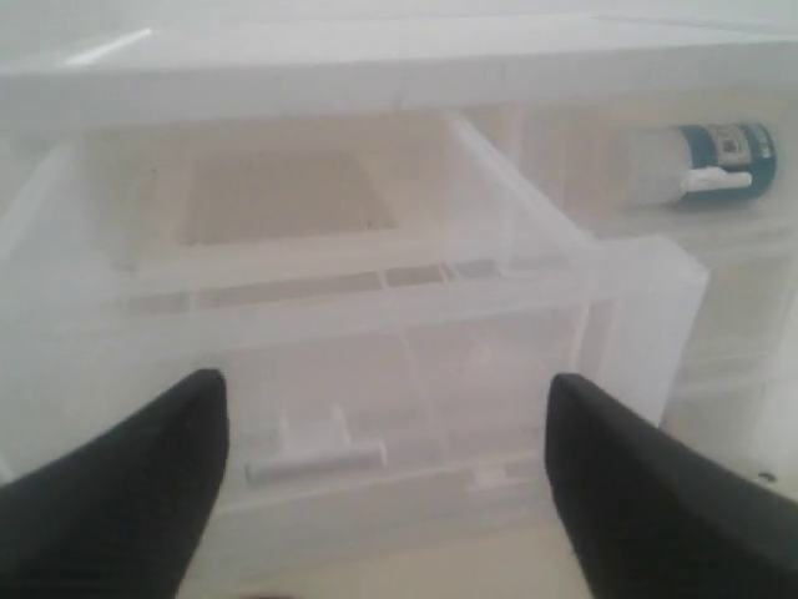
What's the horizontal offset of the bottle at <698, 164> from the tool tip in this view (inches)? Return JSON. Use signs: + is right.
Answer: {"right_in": 5.3}
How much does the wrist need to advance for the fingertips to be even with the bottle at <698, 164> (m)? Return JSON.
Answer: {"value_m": 0.178}
